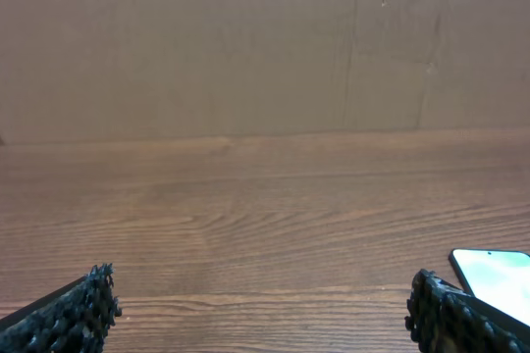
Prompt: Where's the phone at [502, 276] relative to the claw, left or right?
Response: Right for the phone at [502, 276].

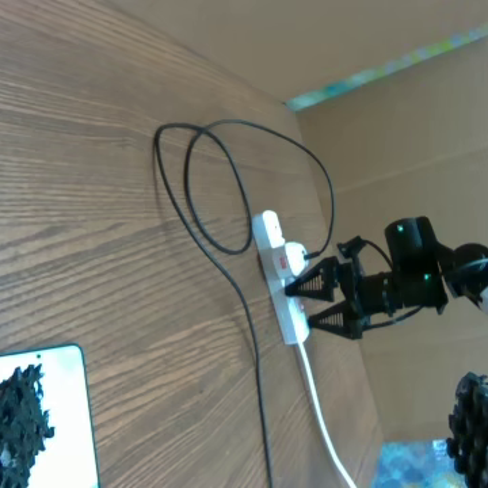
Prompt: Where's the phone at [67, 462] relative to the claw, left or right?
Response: Left for the phone at [67, 462].

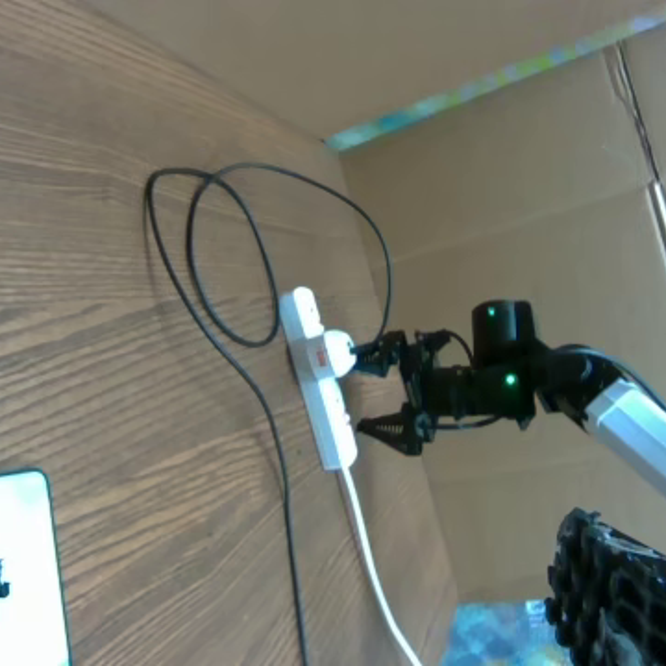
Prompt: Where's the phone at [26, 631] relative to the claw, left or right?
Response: Left for the phone at [26, 631].

